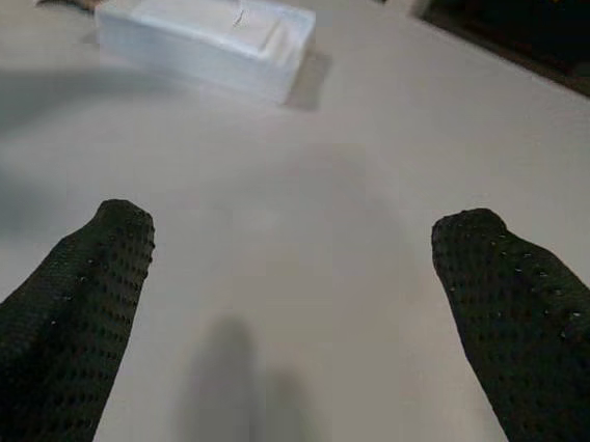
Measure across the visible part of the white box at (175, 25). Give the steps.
True span: about 15.4 cm
Opposite edges: (100, 5), (303, 59)
Span in pixels = sqrt((303 - 100)^2 + (59 - 5)^2) = 210 px
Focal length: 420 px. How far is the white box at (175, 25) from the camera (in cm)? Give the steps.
Depth = focal length * true span / span in pixels = 420 * 15.4 / 210 = 30.8 cm
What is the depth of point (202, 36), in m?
0.300
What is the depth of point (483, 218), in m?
0.086
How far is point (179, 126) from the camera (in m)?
0.268
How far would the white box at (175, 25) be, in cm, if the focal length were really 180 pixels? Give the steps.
Depth = focal length * true span / span in pixels = 180 * 15.4 / 210 = 13.2 cm
